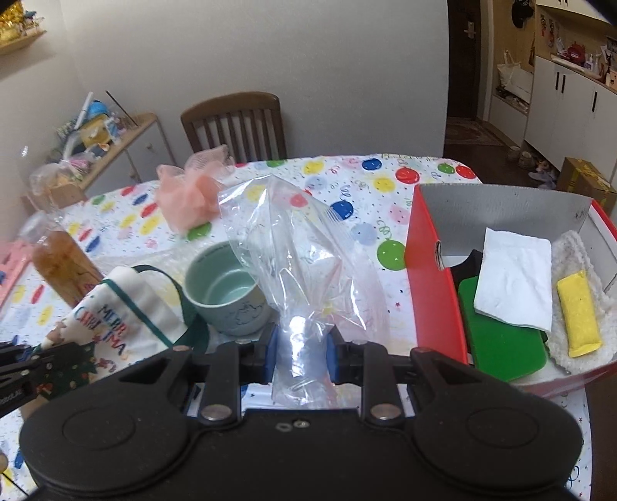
Could you check if the point at column 232, row 123 is closer to the camera than 60cm?
No.
What's the camera's distance to the red box at column 436, row 293, in centimetres? Digits only.
21.2
which one is more distant the point at column 291, row 294 or the white tissue at column 513, row 278
white tissue at column 513, row 278
